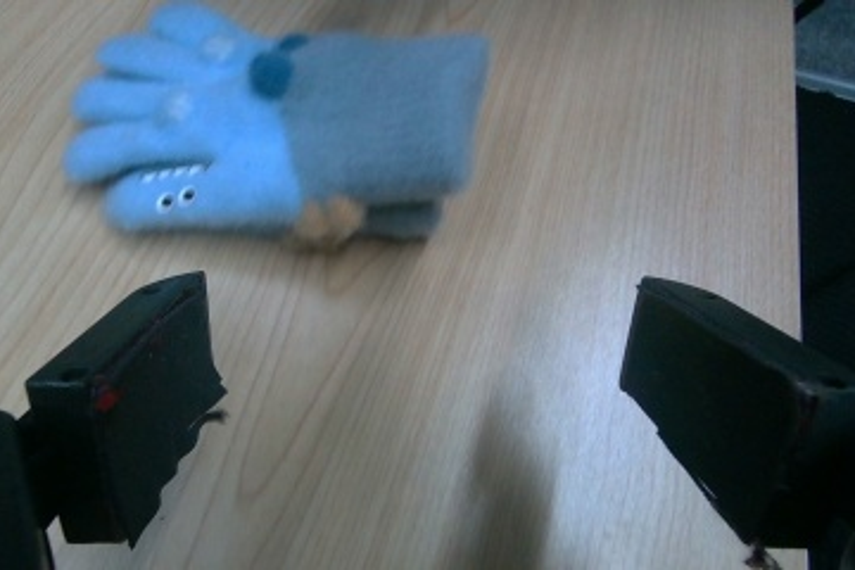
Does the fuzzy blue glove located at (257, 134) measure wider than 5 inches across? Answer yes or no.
No.

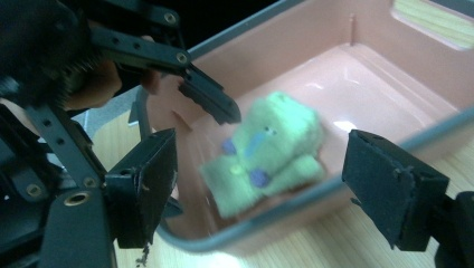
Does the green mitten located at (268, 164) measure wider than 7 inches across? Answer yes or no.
No.

